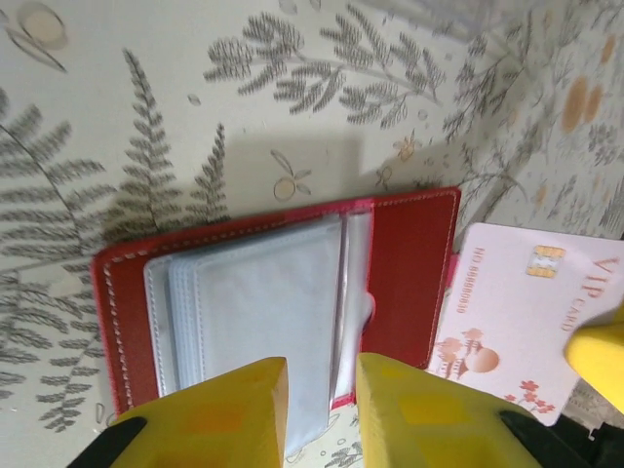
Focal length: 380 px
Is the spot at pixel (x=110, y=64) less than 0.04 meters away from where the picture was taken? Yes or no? no
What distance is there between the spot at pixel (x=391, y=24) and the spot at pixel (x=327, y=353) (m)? 0.126
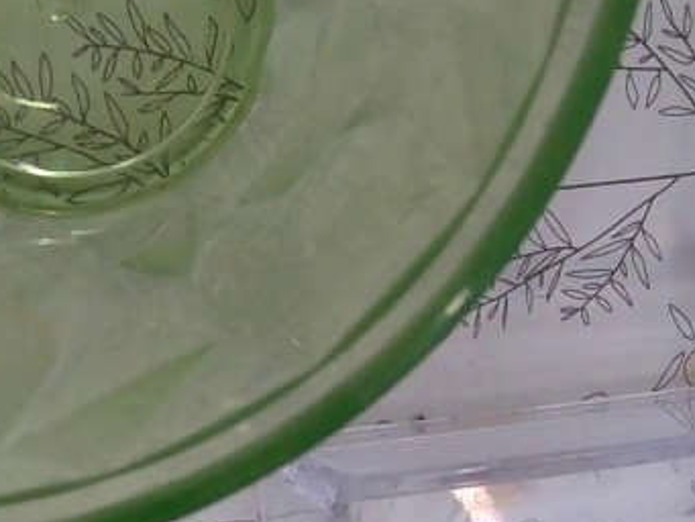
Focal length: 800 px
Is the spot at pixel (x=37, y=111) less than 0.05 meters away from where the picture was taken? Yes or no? no
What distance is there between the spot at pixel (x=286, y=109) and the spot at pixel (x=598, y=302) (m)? 0.068
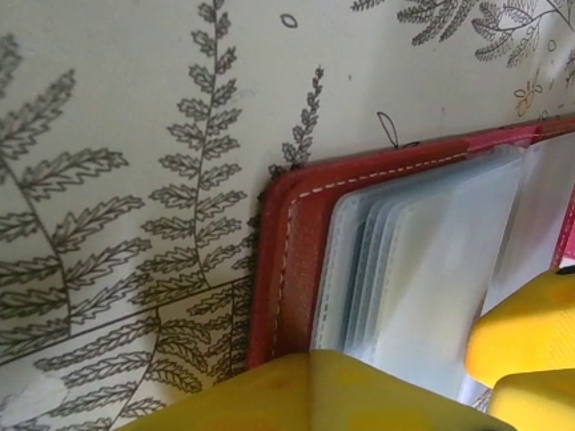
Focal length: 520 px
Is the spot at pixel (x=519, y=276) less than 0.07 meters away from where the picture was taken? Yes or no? no
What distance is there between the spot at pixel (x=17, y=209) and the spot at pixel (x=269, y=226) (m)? 0.036
